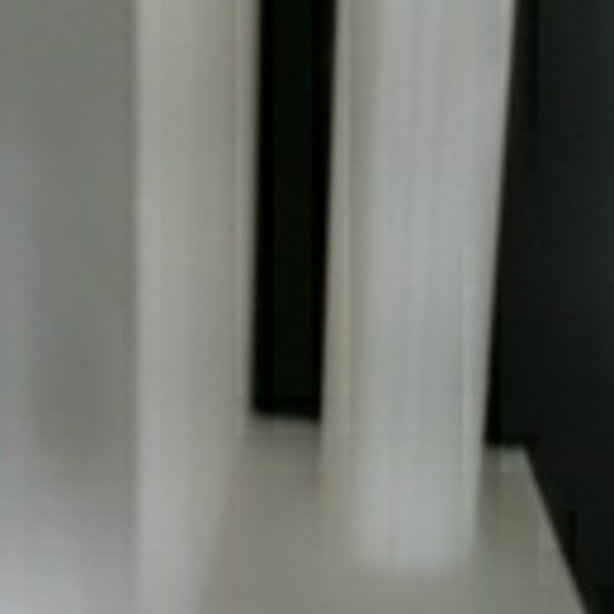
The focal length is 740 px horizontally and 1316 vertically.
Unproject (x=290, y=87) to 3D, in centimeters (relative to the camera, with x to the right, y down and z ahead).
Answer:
(-0.2, -1.3, 7.8)

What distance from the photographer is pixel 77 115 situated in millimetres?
79

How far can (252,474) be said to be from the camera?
0.237 feet

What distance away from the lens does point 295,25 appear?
0.077m

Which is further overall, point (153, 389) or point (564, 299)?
point (564, 299)

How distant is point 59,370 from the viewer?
82 millimetres

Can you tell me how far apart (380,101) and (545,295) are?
0.028m

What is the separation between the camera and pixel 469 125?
0.061 metres

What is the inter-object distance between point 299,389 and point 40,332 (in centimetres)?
2.7

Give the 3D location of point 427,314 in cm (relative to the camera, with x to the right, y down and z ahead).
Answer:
(1.0, 0.0, 6.3)

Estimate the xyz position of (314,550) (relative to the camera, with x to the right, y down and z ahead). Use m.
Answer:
(0.001, 0.012, 0.064)

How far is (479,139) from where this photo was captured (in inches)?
2.40

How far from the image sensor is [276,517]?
0.067 meters

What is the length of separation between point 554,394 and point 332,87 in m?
0.031

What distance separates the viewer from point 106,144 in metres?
0.079

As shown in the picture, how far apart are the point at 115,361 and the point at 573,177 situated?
5.0 centimetres

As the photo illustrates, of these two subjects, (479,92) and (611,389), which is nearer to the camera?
(479,92)

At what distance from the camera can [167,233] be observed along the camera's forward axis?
53 millimetres

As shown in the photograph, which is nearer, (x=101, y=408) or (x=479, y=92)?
(x=479, y=92)
